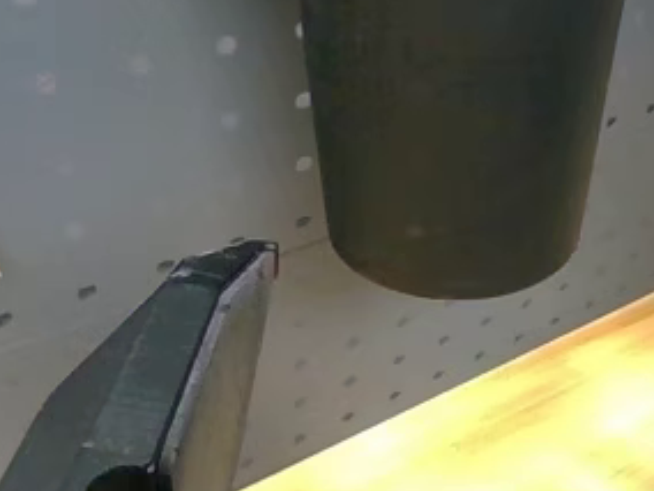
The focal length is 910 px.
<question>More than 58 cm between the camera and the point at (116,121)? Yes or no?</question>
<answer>No.</answer>
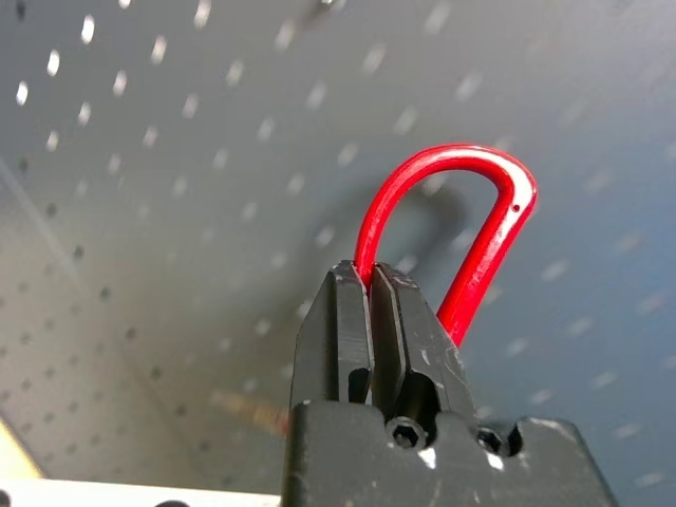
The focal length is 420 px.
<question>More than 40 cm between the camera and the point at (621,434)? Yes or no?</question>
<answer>No.</answer>
